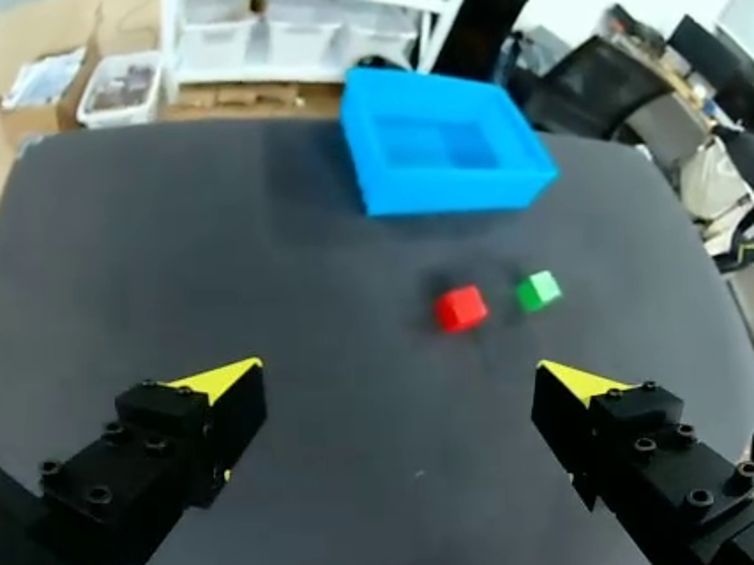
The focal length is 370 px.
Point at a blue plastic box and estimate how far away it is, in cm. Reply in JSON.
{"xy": [437, 142], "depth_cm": 48.1}
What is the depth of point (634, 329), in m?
0.412
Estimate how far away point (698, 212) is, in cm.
148.4
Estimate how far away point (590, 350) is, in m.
0.370
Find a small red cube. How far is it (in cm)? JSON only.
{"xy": [459, 309], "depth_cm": 31.4}
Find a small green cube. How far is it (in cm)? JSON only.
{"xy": [537, 290], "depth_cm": 35.7}
